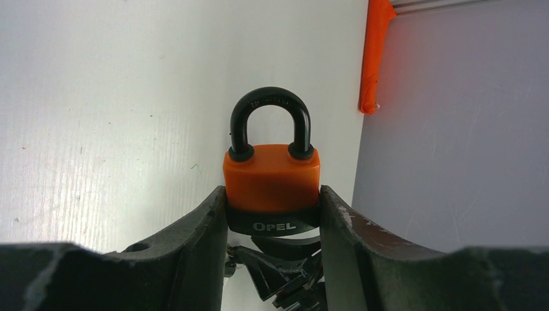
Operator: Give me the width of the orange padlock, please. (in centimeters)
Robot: 4.0
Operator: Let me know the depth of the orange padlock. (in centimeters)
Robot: 11.6
